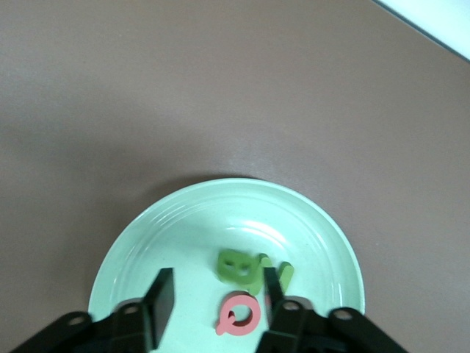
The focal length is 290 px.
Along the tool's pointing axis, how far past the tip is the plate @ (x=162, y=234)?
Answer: 4 cm
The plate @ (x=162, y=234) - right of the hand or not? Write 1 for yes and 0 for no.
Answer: 0
